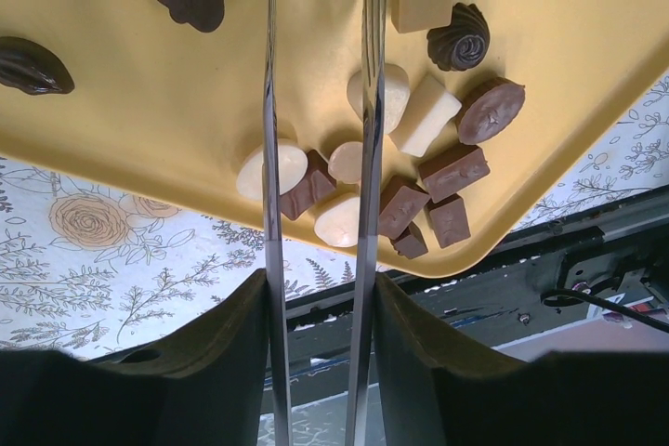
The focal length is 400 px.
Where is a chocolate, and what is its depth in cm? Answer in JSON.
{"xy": [27, 69], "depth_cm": 15.4}
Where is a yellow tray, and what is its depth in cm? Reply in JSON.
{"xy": [153, 130], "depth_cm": 19.0}
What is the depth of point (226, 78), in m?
0.181
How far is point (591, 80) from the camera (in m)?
0.216
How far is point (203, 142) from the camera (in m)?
0.199
